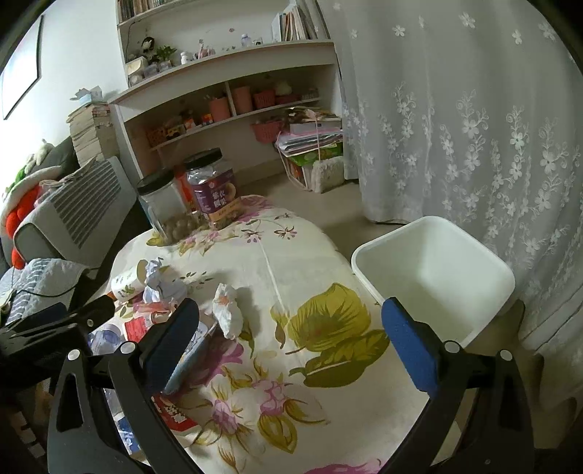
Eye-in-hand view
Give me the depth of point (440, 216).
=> 0.501 m
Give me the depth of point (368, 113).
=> 0.569 m
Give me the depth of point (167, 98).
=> 0.660 m
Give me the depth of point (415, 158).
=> 0.584 m
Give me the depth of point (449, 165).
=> 0.408 m
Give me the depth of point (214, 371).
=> 0.228 m
